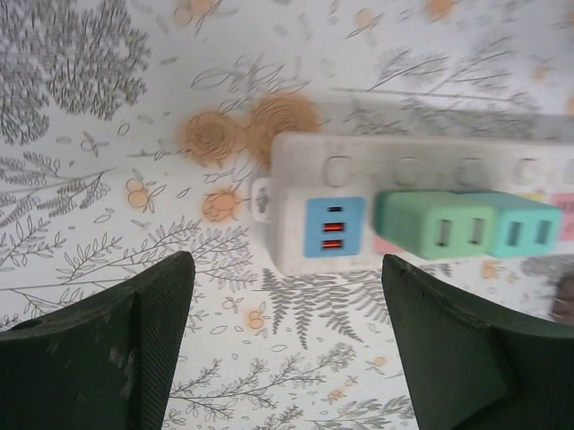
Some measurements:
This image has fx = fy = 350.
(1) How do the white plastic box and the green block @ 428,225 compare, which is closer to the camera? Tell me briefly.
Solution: The green block sits closer.
